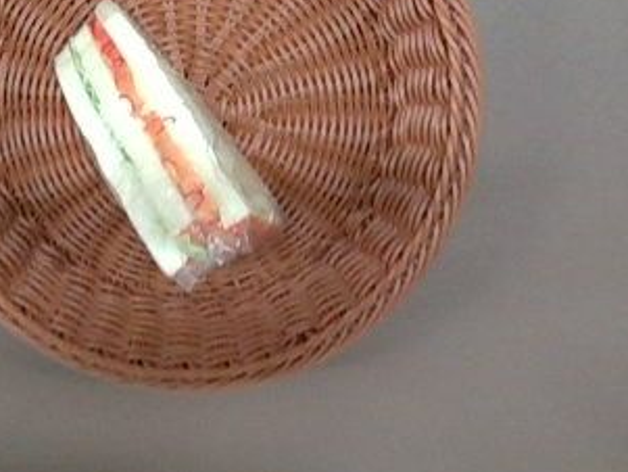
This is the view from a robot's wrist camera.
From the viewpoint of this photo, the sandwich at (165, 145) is 35.7 cm away.
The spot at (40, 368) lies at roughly 48.4 cm from the camera.
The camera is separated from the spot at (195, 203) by 34.3 cm.
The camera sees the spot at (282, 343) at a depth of 44.2 cm.
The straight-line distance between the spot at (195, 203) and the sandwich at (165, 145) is 3.4 cm.
